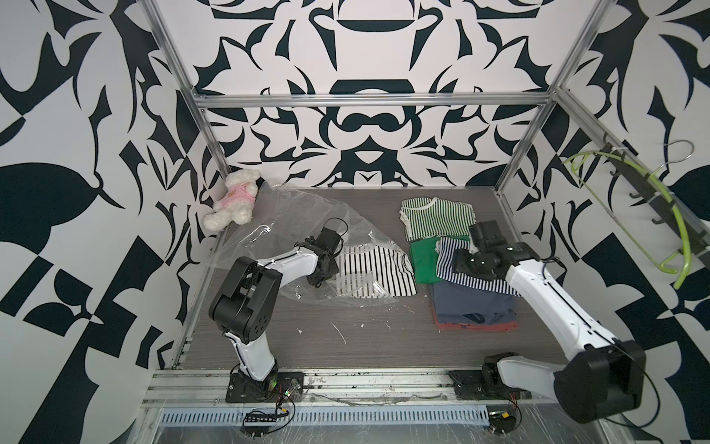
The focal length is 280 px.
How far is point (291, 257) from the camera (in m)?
0.612
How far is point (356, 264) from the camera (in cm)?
98.4
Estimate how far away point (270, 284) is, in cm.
48.8
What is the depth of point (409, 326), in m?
0.856
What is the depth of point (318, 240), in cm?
78.5
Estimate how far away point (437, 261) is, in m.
0.927
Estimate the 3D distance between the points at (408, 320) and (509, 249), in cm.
41.9
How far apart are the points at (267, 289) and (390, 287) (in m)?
0.530
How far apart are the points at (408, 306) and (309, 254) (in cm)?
41.5
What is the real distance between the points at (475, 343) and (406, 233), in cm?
42.2
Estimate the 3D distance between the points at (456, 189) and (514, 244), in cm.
70.1
